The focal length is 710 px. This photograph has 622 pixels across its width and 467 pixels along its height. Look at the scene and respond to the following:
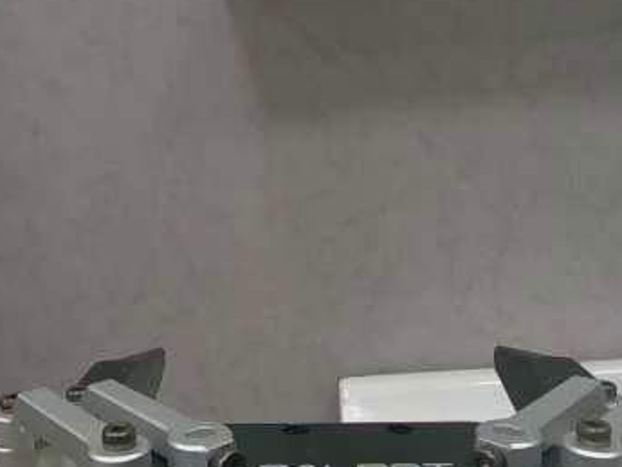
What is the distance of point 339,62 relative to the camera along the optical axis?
63.9cm

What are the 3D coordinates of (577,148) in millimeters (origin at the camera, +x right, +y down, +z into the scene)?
(245, -78, 654)

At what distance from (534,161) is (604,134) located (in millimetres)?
67

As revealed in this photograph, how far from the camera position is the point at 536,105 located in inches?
25.37

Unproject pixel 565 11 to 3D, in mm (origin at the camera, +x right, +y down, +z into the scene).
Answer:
(224, -196, 621)

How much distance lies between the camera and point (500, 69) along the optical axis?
63.7cm

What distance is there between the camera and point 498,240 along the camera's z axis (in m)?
0.679

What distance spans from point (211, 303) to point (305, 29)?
270 millimetres

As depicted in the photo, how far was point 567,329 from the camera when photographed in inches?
27.48

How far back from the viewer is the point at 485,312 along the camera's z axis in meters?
0.698

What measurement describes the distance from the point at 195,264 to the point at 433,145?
0.249m

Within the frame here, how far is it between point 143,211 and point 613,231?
0.442m

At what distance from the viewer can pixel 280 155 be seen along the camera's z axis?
2.173 feet

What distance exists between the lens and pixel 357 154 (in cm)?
66.2

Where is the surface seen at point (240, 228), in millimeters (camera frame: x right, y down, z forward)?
(-67, -6, 674)

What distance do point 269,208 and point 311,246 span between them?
54mm

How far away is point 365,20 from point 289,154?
13.9cm

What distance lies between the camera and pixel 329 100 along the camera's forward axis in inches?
25.56
